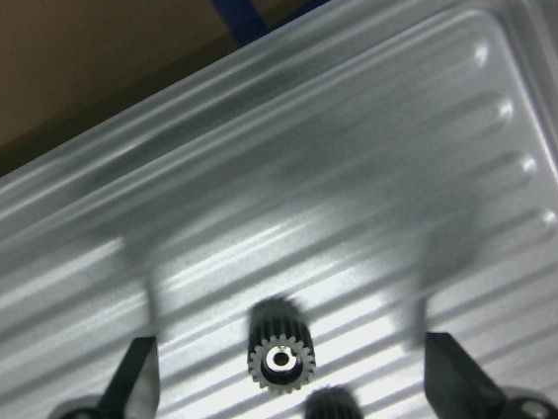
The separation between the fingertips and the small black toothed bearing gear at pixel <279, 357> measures 0.010 m.
